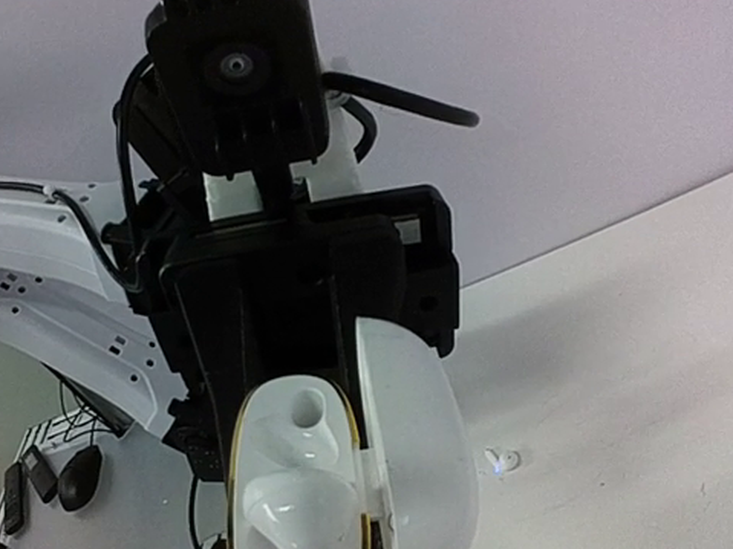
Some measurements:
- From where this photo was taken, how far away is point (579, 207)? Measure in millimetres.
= 549
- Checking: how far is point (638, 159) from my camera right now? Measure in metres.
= 0.520
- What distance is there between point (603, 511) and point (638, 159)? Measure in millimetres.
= 369
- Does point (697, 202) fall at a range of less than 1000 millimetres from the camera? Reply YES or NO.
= YES
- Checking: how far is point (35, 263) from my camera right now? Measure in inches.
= 11.1
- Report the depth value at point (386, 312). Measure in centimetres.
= 14.0
